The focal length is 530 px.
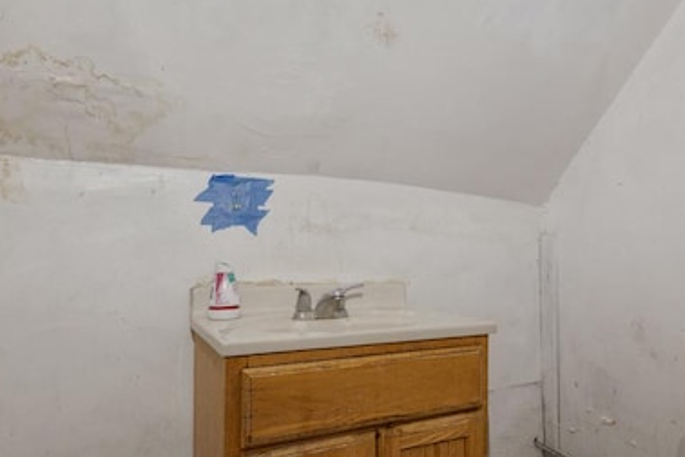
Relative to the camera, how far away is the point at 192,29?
4.22 ft

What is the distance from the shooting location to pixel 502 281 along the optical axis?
1858 mm

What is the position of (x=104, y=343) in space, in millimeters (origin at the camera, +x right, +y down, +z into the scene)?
(-580, 291, 1412)

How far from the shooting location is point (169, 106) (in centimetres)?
139

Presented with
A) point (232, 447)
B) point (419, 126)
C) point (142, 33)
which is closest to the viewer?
point (232, 447)

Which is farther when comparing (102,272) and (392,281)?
(392,281)

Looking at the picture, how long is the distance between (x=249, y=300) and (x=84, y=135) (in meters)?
0.57

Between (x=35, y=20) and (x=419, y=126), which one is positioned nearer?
(x=35, y=20)

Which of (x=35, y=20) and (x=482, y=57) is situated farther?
(x=482, y=57)

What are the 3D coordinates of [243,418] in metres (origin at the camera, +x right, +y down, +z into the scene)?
(-0.18, 0.36, 1.03)

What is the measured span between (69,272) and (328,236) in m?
0.67

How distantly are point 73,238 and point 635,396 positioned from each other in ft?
5.32

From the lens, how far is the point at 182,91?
4.52ft

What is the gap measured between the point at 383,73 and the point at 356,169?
32cm

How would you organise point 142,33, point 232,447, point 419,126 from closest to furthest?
point 232,447
point 142,33
point 419,126

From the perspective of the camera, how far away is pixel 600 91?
1617 mm

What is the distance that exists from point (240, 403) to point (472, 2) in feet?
3.62

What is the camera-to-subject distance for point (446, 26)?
1.40 meters

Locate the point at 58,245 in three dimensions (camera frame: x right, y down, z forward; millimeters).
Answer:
(-667, 46, 1391)

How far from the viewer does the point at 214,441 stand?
113 centimetres

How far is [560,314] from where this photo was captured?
1820 millimetres

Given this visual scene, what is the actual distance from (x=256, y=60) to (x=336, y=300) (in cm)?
66

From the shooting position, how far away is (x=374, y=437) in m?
1.14
